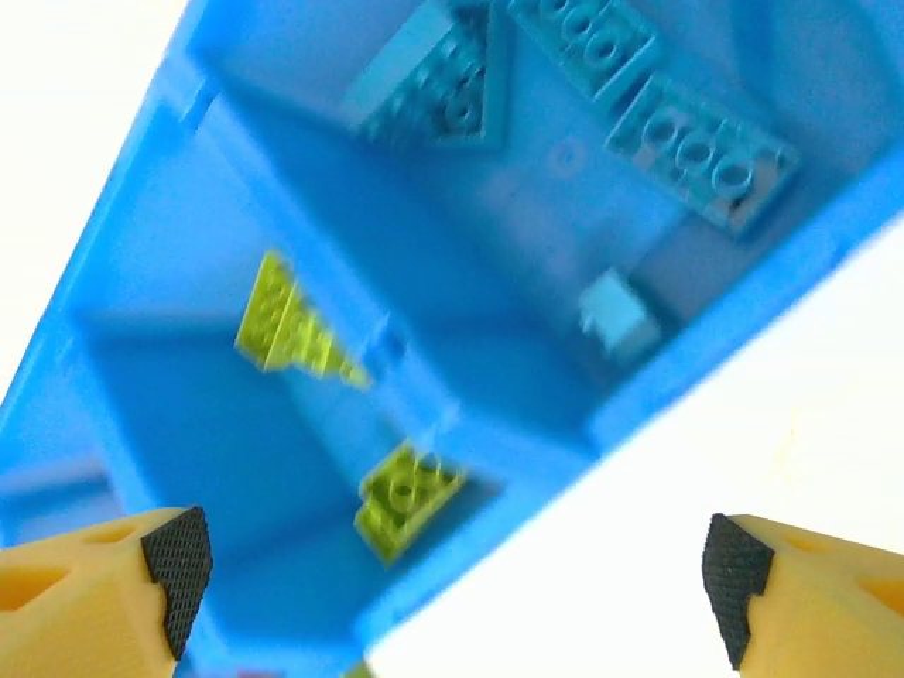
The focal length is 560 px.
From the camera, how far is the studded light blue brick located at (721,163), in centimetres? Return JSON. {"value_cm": 20.6}
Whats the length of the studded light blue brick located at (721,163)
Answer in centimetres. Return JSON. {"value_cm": 6.6}
